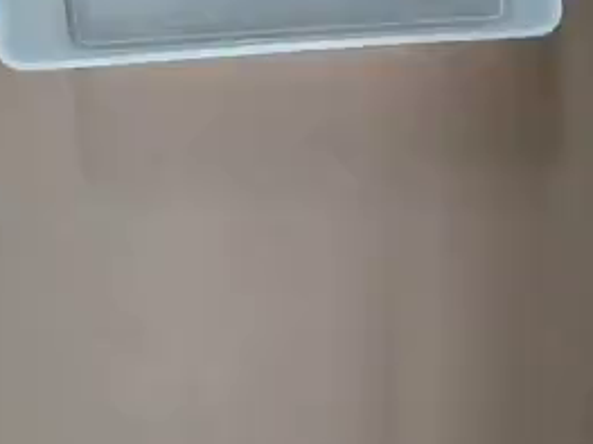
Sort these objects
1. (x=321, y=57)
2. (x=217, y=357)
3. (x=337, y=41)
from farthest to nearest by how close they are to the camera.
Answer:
(x=217, y=357)
(x=321, y=57)
(x=337, y=41)

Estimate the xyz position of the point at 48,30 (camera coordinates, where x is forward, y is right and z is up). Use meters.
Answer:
(0.568, -0.157, 0.123)

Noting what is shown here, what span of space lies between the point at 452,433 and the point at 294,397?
0.117 m

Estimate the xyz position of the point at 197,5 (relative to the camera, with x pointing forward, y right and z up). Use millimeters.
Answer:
(594, -66, 146)

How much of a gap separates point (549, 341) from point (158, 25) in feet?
1.148

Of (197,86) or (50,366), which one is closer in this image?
(197,86)

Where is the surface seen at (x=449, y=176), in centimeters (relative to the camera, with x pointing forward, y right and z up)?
(60.0, 10.7, 3.1)

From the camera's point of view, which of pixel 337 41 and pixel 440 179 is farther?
pixel 440 179

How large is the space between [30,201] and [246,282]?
16.0cm

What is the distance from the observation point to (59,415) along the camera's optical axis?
64.7 cm

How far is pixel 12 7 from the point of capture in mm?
522

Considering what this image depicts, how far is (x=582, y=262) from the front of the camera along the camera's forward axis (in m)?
0.604

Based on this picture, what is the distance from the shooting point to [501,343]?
61.8 centimetres

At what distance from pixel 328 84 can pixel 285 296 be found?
151 millimetres

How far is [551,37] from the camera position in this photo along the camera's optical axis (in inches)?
22.83

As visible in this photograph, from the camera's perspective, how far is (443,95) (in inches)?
23.28

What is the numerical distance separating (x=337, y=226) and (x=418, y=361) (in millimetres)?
114

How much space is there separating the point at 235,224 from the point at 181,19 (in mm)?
145

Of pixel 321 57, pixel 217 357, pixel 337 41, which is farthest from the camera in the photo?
pixel 217 357

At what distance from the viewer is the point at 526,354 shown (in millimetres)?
618

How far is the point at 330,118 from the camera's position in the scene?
1.964 feet

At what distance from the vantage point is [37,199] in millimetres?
621
